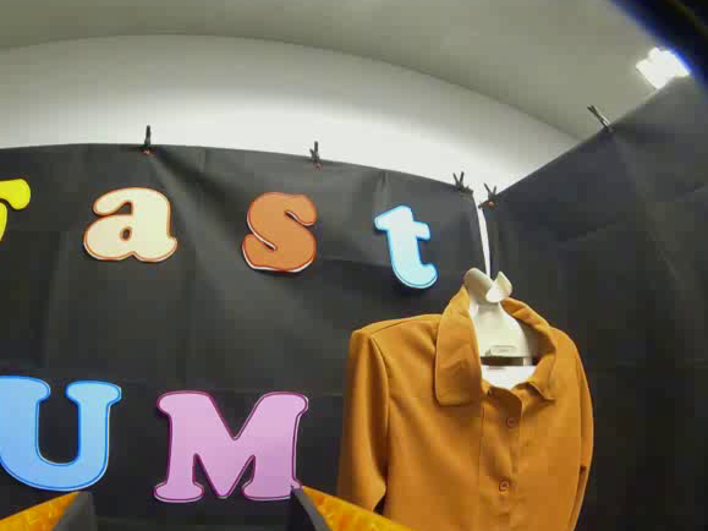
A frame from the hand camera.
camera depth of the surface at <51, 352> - 700 mm.
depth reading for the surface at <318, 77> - 1729 mm.
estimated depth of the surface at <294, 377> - 934 mm.
